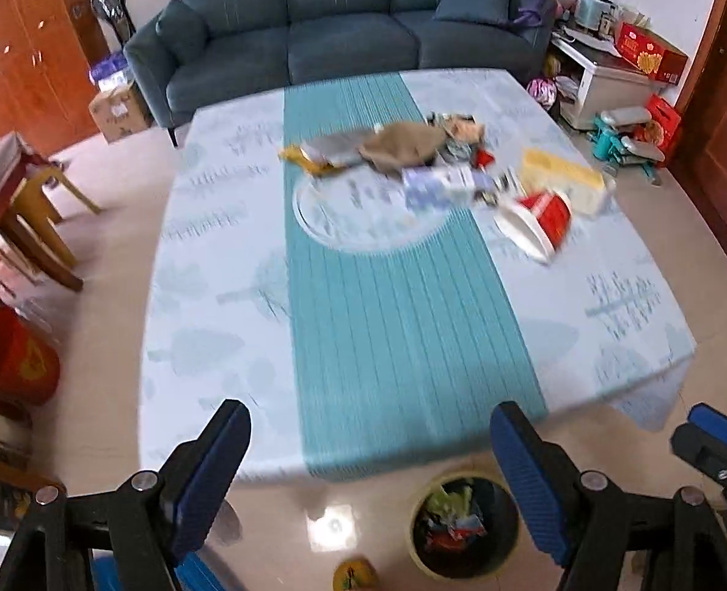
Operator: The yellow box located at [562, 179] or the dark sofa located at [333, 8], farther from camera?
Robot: The more distant is the dark sofa.
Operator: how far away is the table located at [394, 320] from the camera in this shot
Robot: Roughly 36.8 centimeters from the viewpoint.
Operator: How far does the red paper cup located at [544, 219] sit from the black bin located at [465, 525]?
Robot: About 73.5 centimeters, straight-line.
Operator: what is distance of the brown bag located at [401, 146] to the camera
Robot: About 46.0 centimeters.
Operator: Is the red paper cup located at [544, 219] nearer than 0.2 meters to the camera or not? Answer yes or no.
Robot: no
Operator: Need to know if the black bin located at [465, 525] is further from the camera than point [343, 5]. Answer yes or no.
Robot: no
